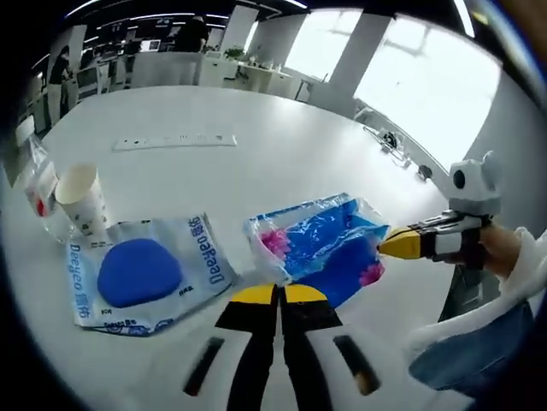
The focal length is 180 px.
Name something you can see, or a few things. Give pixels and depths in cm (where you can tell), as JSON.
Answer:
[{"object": "white strip", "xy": [175, 139], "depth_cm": 33.4}, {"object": "flat clear pouch", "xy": [141, 274]}, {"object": "white table", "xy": [256, 163], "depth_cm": 36.5}, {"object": "paper cup", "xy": [81, 199]}, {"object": "red label", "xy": [40, 207]}, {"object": "blue-and-pink plastic packet", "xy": [320, 244], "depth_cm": 15.4}]

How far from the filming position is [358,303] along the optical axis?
214 millimetres

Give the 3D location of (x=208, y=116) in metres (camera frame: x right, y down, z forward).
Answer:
(-0.206, -0.254, 0.457)

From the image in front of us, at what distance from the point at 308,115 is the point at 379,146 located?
1.671 ft

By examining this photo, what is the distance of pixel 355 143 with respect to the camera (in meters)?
0.758

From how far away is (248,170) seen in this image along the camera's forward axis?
33.8cm

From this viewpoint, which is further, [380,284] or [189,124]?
[189,124]

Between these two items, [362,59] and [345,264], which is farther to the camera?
[362,59]

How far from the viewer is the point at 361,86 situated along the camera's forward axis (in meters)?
2.031

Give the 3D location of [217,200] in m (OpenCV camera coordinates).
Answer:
(-0.093, -0.004, 0.263)

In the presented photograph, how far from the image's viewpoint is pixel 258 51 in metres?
3.962

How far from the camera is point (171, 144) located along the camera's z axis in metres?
0.318

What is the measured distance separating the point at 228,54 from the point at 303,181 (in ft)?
11.670

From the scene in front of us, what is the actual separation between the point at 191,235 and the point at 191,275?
0.048 m

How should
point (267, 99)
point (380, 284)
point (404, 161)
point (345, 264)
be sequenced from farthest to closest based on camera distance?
1. point (404, 161)
2. point (267, 99)
3. point (380, 284)
4. point (345, 264)

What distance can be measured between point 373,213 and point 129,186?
13.82 inches

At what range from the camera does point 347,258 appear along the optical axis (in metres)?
0.151

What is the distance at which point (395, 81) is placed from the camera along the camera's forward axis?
5.217 feet
